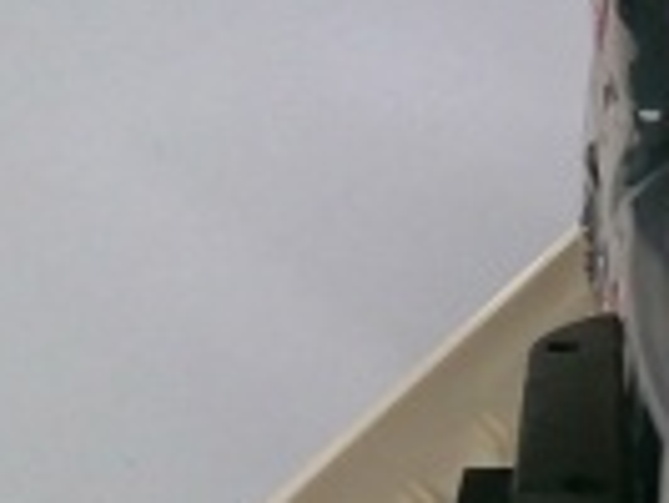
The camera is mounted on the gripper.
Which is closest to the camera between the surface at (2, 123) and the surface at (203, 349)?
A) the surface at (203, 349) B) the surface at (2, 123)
A

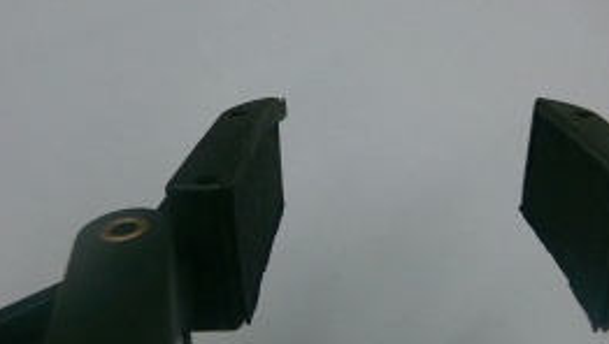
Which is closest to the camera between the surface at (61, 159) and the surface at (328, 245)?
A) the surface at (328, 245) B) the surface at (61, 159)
A

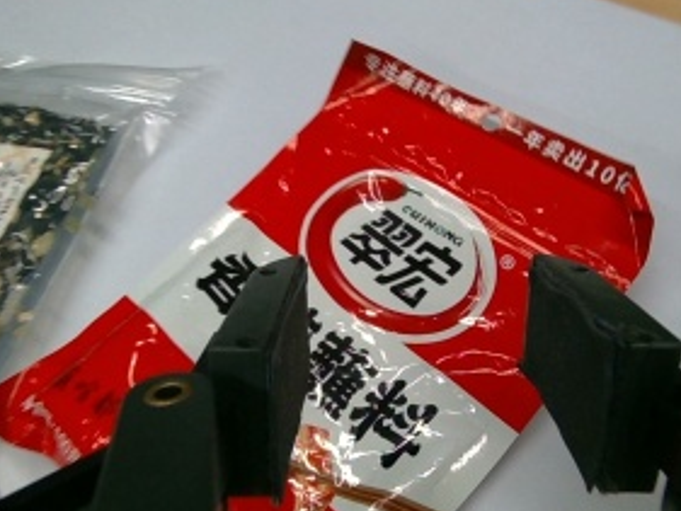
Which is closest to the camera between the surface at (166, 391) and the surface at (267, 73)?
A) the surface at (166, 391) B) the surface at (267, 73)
A

